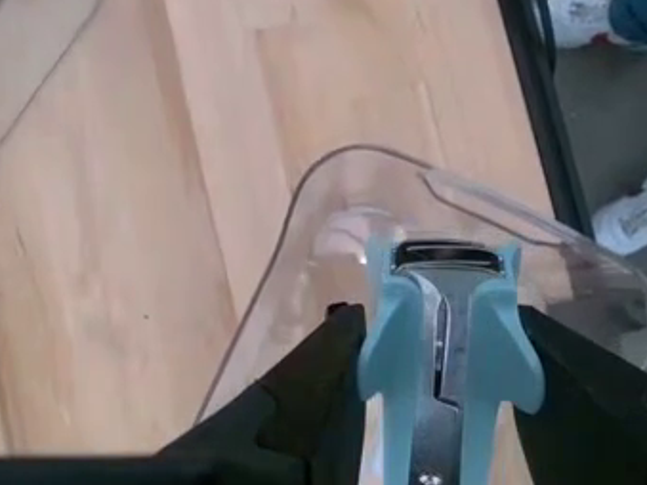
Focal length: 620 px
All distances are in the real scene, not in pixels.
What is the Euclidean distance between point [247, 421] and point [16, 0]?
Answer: Roughly 385 millimeters.
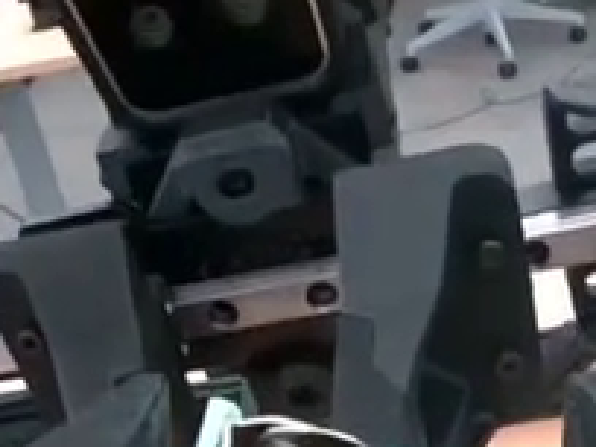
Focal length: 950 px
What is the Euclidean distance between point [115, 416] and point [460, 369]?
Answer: Roughly 87 millimeters.
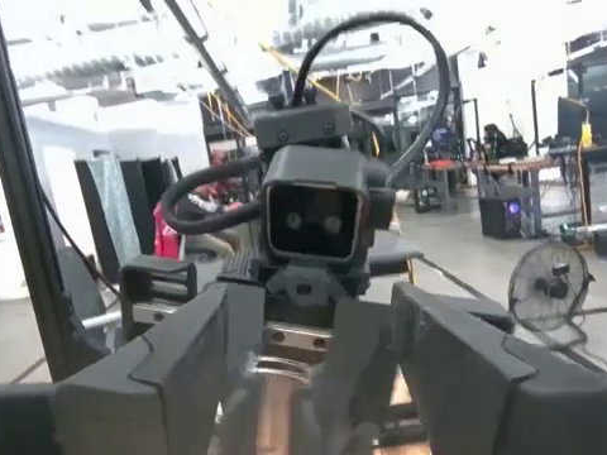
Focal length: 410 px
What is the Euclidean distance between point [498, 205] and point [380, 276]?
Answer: Roughly 4327 millimeters.
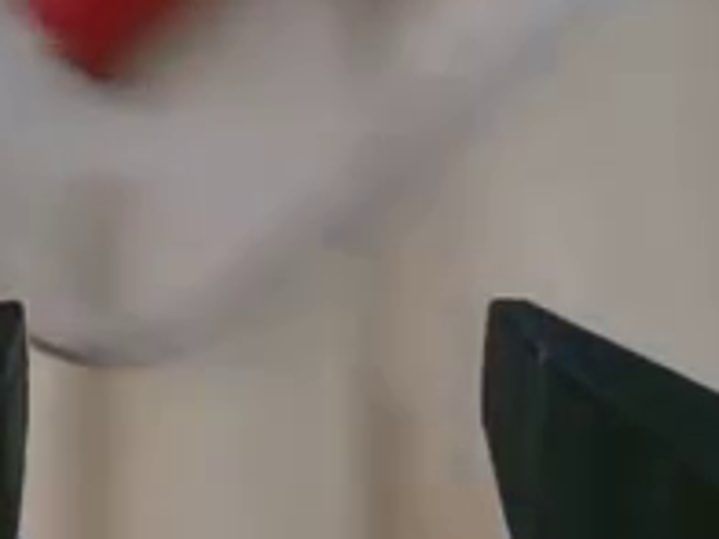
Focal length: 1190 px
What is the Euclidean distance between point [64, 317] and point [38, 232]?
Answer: Roughly 28 millimeters.
